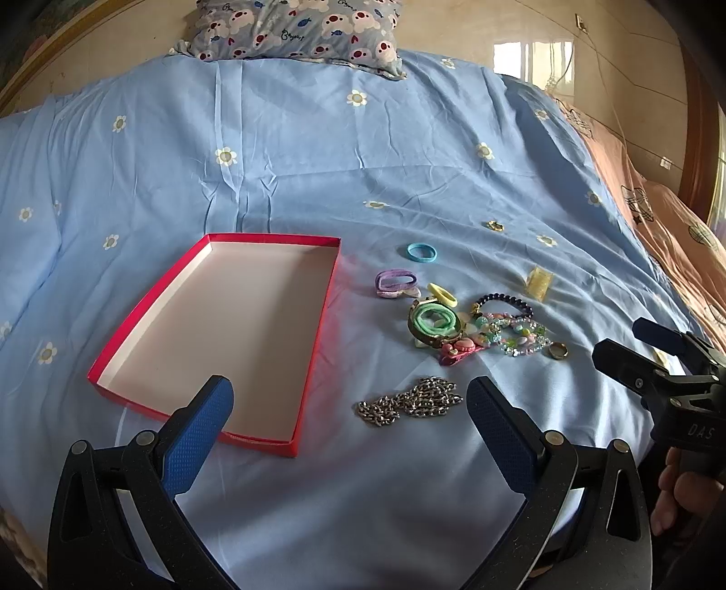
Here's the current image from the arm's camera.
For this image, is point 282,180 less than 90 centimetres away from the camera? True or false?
True.

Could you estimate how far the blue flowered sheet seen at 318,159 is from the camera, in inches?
21.3

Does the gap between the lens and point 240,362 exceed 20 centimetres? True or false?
True.

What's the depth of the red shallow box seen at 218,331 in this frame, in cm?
26.7

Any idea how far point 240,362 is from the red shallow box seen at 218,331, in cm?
5.2

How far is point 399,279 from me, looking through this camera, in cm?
33.4

